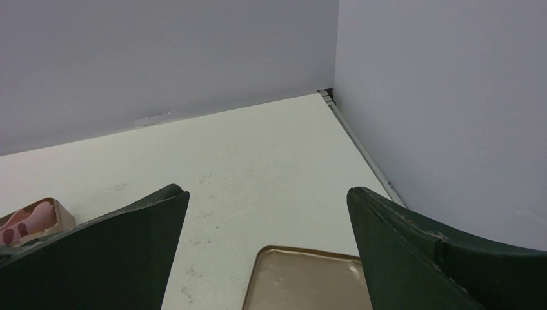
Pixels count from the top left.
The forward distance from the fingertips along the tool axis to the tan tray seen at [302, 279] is 4 centimeters.
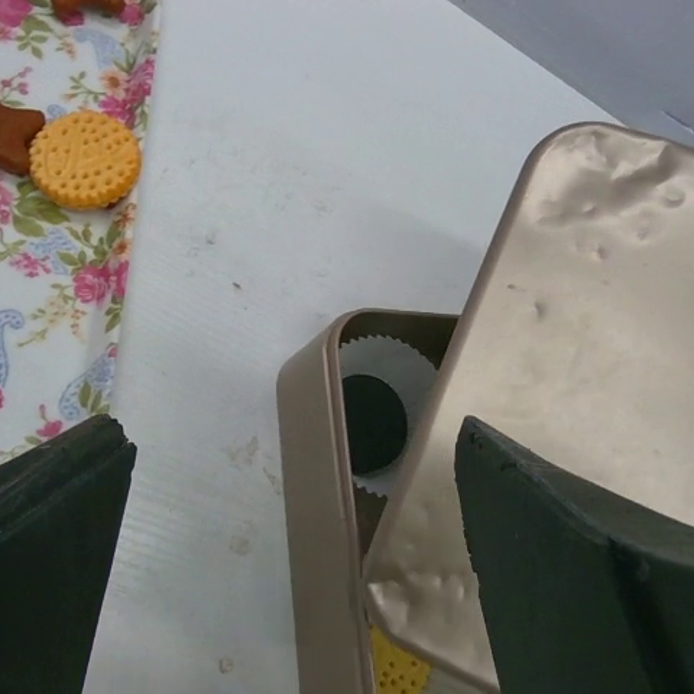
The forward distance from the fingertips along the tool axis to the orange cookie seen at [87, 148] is 16 centimeters.
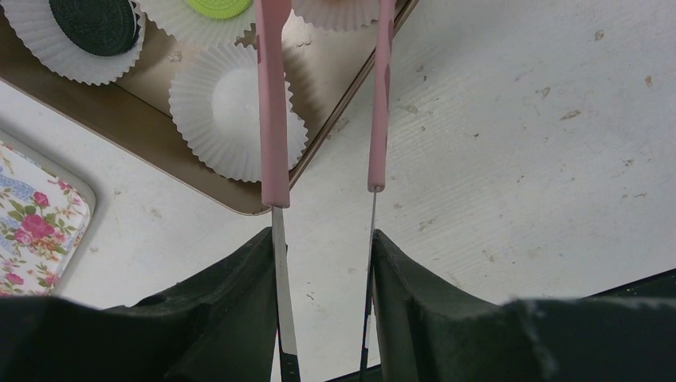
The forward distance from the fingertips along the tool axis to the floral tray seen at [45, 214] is 8 centimeters.
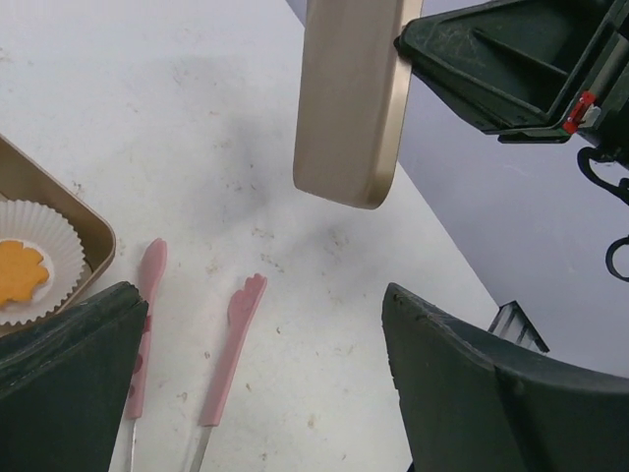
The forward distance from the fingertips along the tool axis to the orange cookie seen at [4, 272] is 7 centimeters.
